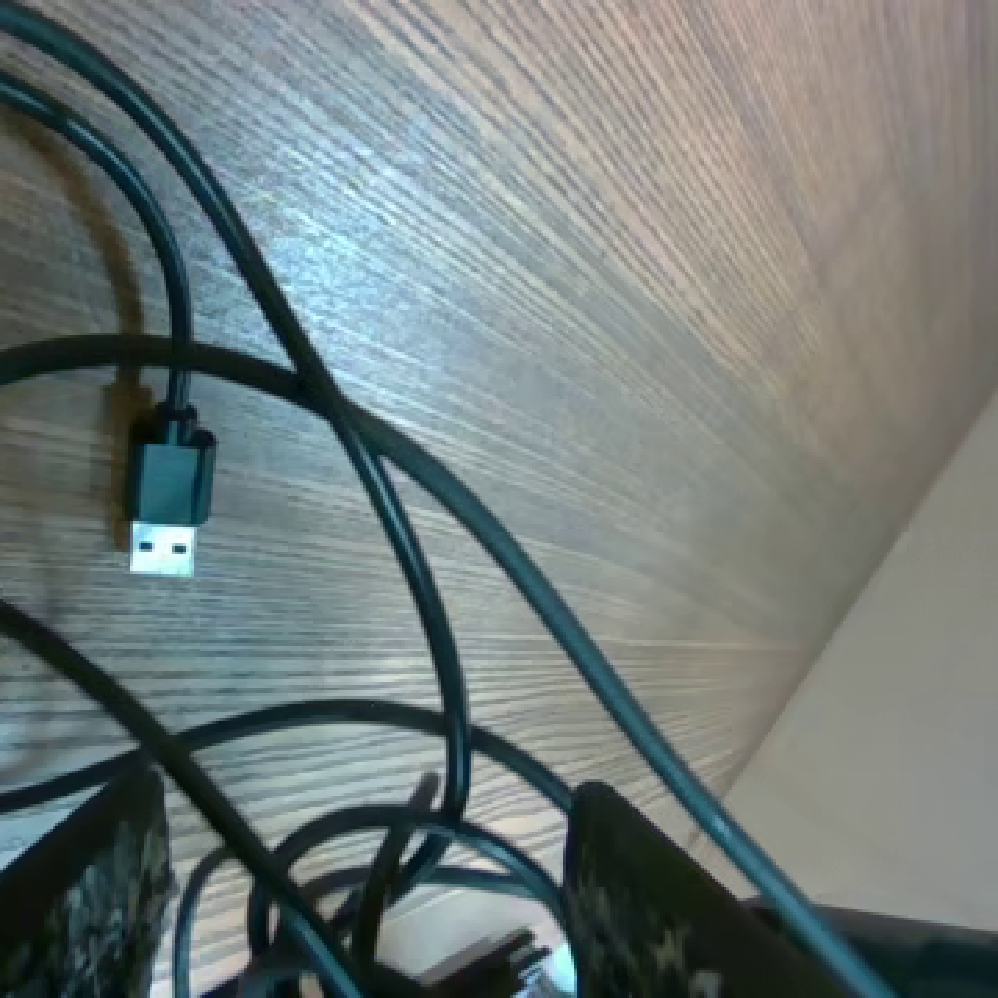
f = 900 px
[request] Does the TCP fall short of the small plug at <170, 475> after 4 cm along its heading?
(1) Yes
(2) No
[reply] 1
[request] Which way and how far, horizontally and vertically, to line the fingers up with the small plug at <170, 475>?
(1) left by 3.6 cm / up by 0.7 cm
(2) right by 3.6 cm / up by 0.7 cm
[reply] 1
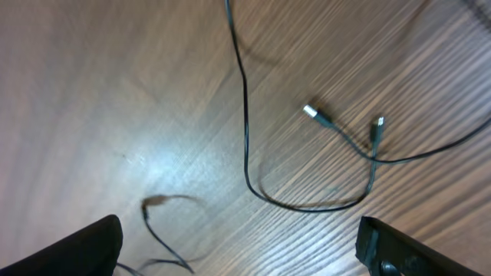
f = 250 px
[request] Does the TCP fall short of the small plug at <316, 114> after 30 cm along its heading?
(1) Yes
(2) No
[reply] 2
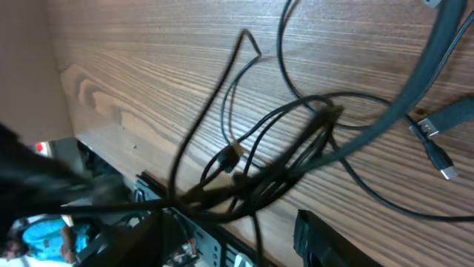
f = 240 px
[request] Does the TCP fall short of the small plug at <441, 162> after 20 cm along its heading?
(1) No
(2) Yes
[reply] 1
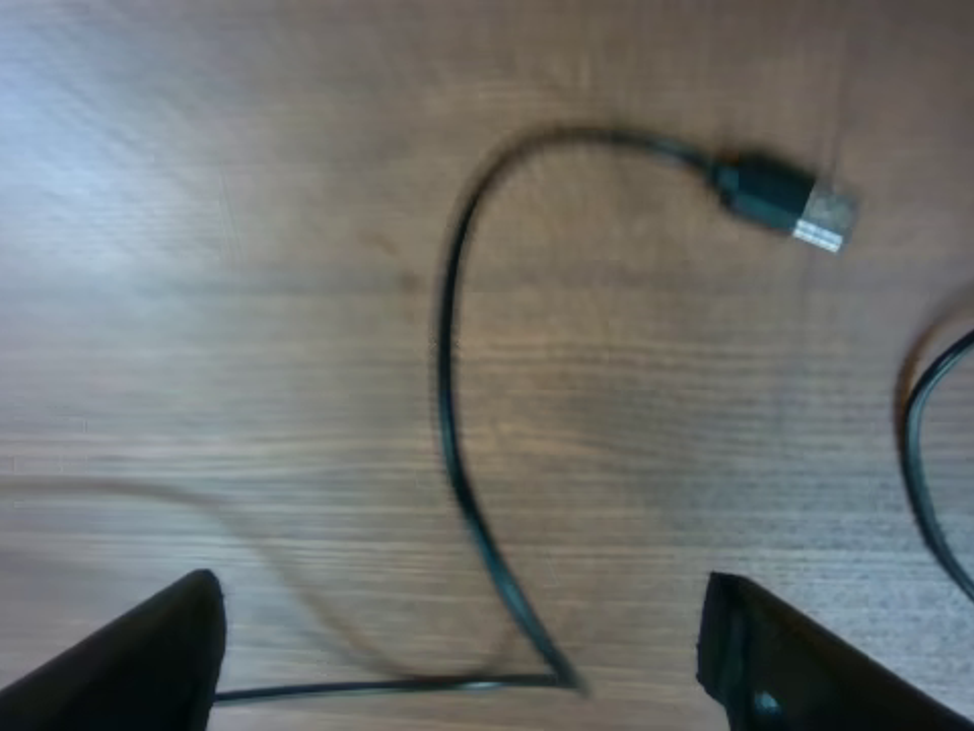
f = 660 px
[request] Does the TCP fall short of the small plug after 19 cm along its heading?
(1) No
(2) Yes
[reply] 1
